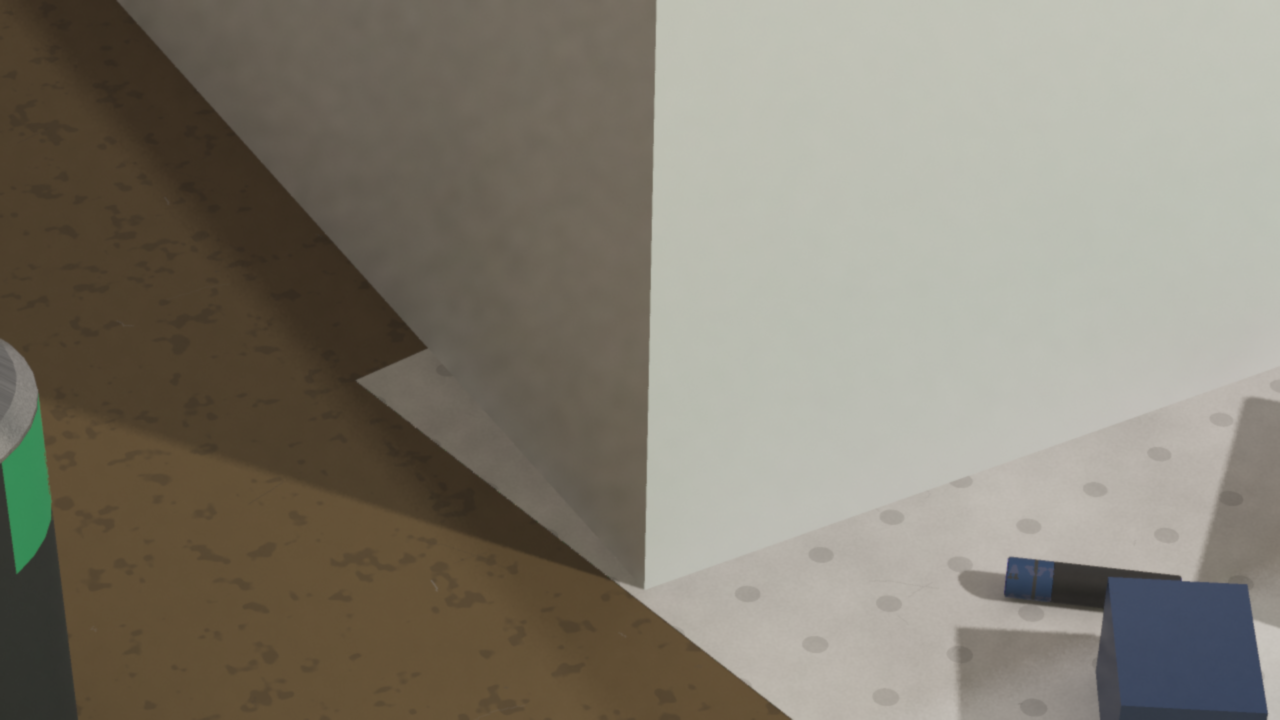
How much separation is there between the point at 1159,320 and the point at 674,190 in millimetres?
178

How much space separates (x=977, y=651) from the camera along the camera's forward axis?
74.9 cm

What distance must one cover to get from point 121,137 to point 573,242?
0.832 ft

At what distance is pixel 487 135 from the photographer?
775mm

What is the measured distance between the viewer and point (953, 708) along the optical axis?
0.731 metres

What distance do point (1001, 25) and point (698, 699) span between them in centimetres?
18.0

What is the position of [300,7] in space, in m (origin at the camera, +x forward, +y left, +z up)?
(0.869, 0.098, 0.102)

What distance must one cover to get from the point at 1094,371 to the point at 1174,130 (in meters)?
0.073

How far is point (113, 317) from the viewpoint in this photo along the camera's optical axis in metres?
0.865

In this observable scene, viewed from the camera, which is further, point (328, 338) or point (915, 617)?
point (328, 338)

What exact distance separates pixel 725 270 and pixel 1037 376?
119 mm

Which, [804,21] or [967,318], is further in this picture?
[967,318]

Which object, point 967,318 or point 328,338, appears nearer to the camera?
point 967,318

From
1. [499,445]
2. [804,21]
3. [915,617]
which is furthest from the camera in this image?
[499,445]

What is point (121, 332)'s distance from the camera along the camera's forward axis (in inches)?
33.82

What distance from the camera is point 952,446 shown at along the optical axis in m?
0.799

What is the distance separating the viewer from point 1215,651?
0.704 meters

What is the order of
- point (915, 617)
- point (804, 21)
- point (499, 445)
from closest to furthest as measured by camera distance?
point (804, 21), point (915, 617), point (499, 445)

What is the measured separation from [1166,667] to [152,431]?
288 millimetres

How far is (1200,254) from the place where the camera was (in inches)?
31.91

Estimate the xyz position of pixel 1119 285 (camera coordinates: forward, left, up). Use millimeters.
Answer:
(800, -128, 20)

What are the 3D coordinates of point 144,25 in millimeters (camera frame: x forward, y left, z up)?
(1003, 166, 112)

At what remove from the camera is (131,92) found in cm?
97.2
